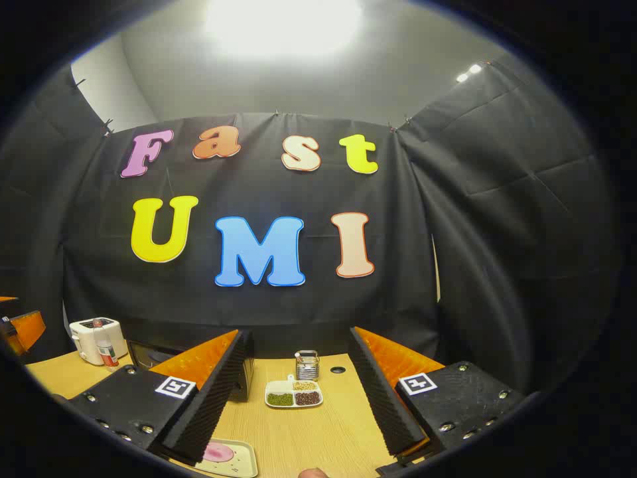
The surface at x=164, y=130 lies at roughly 700 mm from the camera.
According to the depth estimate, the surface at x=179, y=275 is 628 mm from the camera.
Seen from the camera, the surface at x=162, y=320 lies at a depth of 579 mm.
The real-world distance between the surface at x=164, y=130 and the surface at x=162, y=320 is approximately 992 mm.
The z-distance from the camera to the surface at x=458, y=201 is 708 mm.
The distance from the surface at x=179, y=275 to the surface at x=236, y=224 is 302 mm.
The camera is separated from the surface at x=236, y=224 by 704 mm.
